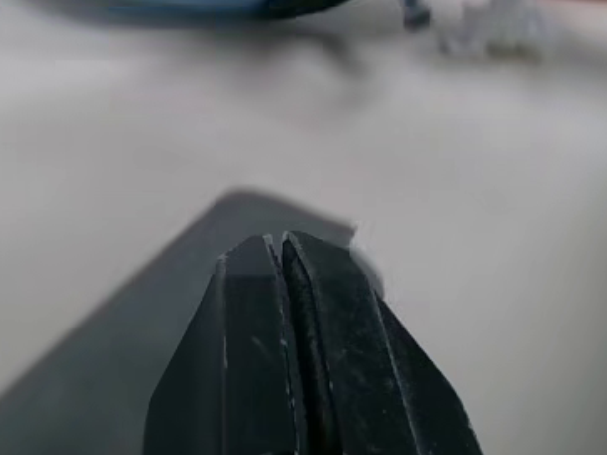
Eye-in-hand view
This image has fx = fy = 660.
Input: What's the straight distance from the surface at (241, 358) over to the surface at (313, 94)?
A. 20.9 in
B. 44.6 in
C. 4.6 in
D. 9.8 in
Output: D
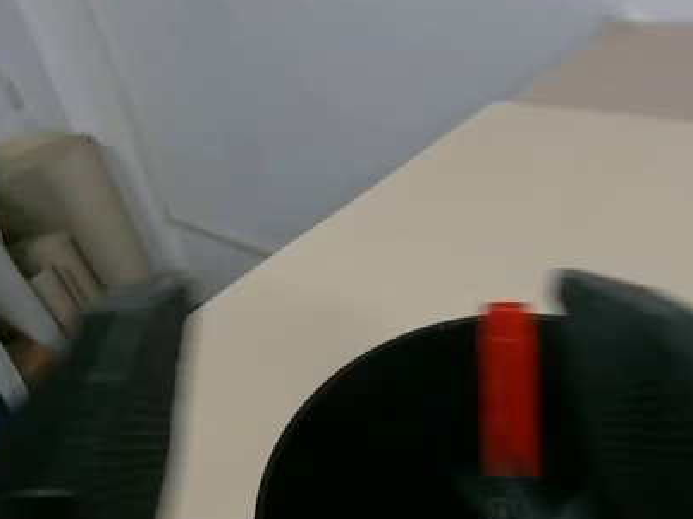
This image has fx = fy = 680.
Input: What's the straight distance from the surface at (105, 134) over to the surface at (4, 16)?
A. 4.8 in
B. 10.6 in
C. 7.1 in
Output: B
